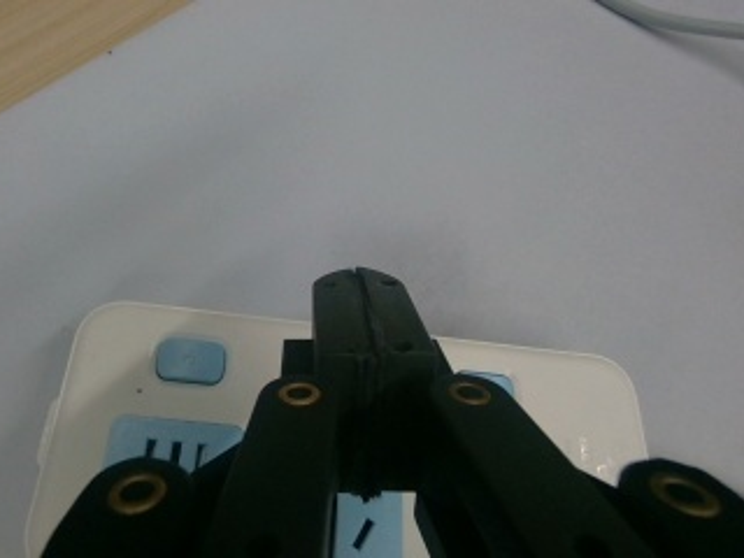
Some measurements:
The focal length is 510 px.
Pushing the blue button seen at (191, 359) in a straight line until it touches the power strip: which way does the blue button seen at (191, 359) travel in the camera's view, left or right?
Right
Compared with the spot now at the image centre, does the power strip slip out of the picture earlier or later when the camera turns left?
Earlier
